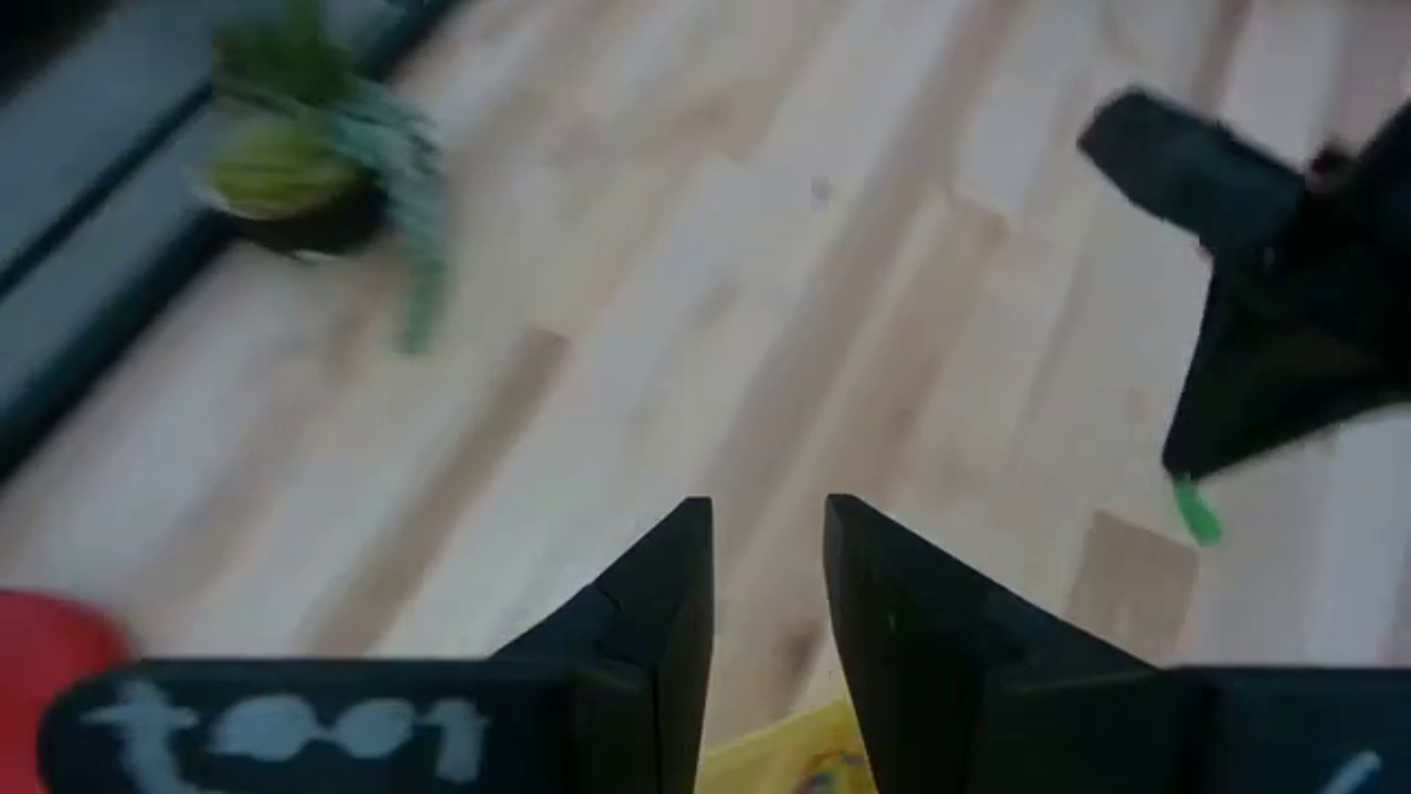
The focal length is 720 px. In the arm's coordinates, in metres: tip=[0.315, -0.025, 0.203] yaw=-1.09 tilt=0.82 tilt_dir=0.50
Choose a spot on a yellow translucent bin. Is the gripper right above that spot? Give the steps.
Yellow translucent bin: pixel (801, 759)
Where the gripper would land: (747, 681)
Offset right in the picture ≈ 0.021 m
Offset up in the picture ≈ -0.030 m
Picture right, in the arm's axes = (cos(yaw), sin(yaw)) = (cos(-1.09), sin(-1.09)) = (0.462, -0.887)
Picture up, in the arm's axes = (-sin(yaw), cos(yaw)) = (0.887, 0.462)
Move = offset right * picture right + offset up * picture up = 0.021 * (0.462, -0.887) + (-0.030) * (0.887, 0.462) = (-0.017, -0.032) m
Target = tip + move = (0.315, -0.025) + (-0.017, -0.032) = (0.298, -0.057) m
Length of the move = sqrt((-0.017)^2 + (-0.032)^2) = 0.036 m
Lined up (within 0.02 m)? 0.036 >= 0.02, so no
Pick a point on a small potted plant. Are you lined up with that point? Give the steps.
Small potted plant: pixel (325, 157)
Where the gripper would land: (747, 681)
Offset right in the picture ≈ -0.210 m
Offset up in the picture ≈ 0.242 m
Picture right, in the arm's axes = (cos(yaw), sin(yaw)) = (cos(-1.09), sin(-1.09)) = (0.462, -0.887)
Picture up, in the arm's axes = (-sin(yaw), cos(yaw)) = (0.887, 0.462)
Move = offset right * picture right + offset up * picture up = -0.210 * (0.462, -0.887) + 0.242 * (0.887, 0.462) = (0.118, 0.298) m
Target = tip + move = (0.315, -0.025) + (0.118, 0.298) = (0.433, 0.273) m
Length of the move = sqrt(0.118^2 + 0.298^2) = 0.321 m
Lined up (within 0.02 m)? 0.321 >= 0.02, so no
